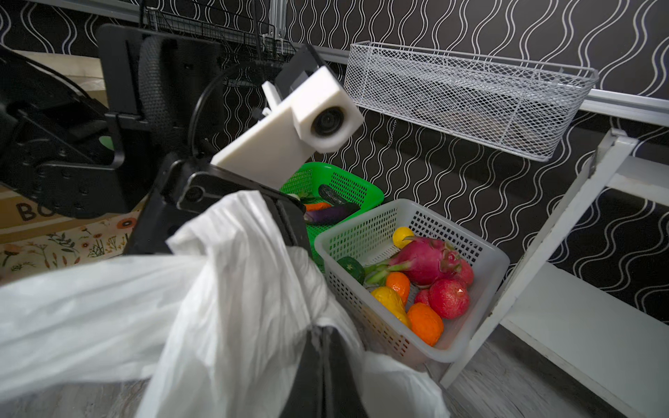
Depth reading at the surface at 370,102? (in centimetres) Leave out the unit.
Answer:
49
how far between the surface at 550,241 and the surface at 370,102
(in centimetres) Leave out the unit.
Answer:
37
Please determine whether the surface at 465,89 is closer to the camera than the surface at 382,51. Answer yes or no.
Answer:
yes
How far does the surface at 591,388 lie from the point of view of this shot? (in centimetres) Leave out the unit.
Answer:
22
Looking at this photo, what's the depth of the surface at 444,354? (in centimetres) Leave out the unit.
Answer:
28
Relative to the camera, is the surface at 550,241 nearer than the surface at 446,357? Answer yes or no.
Answer:
yes
